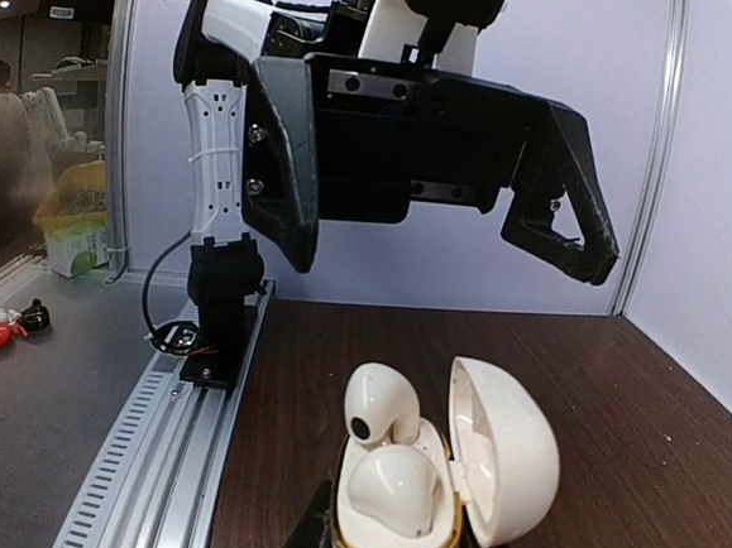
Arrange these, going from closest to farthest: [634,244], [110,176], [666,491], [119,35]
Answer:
[666,491] < [119,35] < [110,176] < [634,244]

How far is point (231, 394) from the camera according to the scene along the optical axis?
46.5 centimetres

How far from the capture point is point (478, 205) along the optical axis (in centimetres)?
20.0

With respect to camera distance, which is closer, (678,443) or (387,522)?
(387,522)

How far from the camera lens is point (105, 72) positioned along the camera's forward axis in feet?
2.106

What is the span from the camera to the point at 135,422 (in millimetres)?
388

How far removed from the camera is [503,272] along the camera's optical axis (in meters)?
0.768

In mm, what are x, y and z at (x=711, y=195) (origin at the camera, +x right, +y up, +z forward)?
(607, 139, 576)

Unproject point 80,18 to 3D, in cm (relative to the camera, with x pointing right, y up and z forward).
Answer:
(-54.5, 47.6, 58.4)

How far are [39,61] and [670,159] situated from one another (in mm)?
1248

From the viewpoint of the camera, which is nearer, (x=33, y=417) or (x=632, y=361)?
(x=33, y=417)

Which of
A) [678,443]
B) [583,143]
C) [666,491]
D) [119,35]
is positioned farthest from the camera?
[119,35]

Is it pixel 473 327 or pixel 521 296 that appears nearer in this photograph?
pixel 473 327

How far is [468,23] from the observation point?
136mm

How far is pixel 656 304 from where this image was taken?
71.4 centimetres

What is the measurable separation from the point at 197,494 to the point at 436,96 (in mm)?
359

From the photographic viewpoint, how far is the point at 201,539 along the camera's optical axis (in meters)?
0.281

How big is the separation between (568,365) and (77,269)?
33.75 inches

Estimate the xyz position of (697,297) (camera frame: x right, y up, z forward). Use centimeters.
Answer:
(58.8, -4.3, 60.4)

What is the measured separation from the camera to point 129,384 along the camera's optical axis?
44.3 cm

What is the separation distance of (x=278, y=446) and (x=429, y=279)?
0.441 meters

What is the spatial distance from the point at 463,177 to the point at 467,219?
1.814 ft

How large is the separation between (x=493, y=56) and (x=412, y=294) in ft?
1.448
